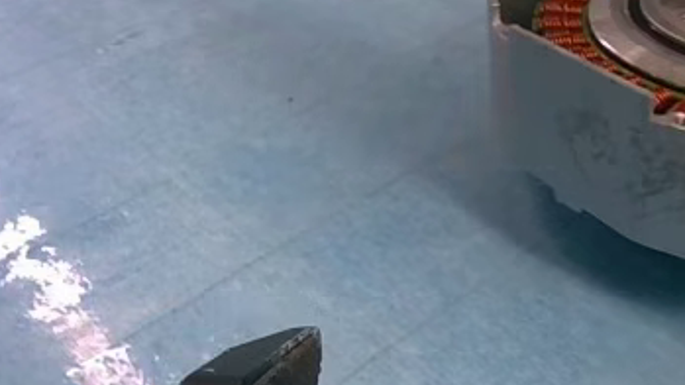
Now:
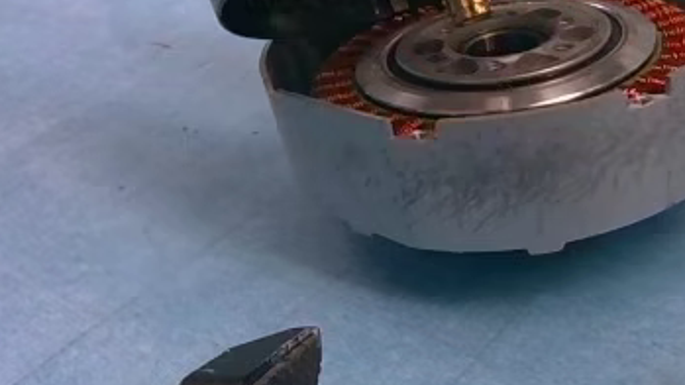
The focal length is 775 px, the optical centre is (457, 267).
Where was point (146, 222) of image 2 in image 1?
[317, 146]
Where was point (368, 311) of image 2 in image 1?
[563, 299]
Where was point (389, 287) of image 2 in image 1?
[588, 274]
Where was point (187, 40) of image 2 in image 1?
out of view
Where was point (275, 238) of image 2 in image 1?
[459, 190]
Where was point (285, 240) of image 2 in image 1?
[470, 195]
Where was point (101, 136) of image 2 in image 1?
[271, 37]
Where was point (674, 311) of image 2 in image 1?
out of view
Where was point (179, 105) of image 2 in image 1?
[356, 14]
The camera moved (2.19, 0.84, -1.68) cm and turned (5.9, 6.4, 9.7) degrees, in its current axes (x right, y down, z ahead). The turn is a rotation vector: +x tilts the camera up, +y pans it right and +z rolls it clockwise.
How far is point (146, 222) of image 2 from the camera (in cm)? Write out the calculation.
Match in image 1: (317, 146)
Lens distortion: small
Corrected for the turn = (317, 146) rotated by (-5.9, -6.4, -9.7) degrees = (215, 257)
Parallax in x = 215 − 146 = 69 px
Pixels from centre = 215 − 457 = -242 px
Depth = (focal length × move right − pixels from centre × move ahead) / parallax = (775 × 2.19 − (-242) × (-1.68)) / 69 = (1697.25 − 406.56) / 69 = 1290.69 / 69 = 18.7 cm
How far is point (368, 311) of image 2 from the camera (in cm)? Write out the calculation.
Match in image 1: (563, 299)
Lens distortion: small
Corrected for the turn = (563, 299) rotated by (-5.9, -6.4, -9.7) degrees = (487, 368)
Parallax in x = 487 − 368 = 119 px
Pixels from centre = 487 − 457 = 30 px
Depth = (focal length × move right − pixels from centre × move ahead) / parallax = (775 × 2.19 − 30 × (-1.68)) / 119 = (1697.25 − (-50.4)) / 119 = 1747.65 / 119 = 14.7 cm
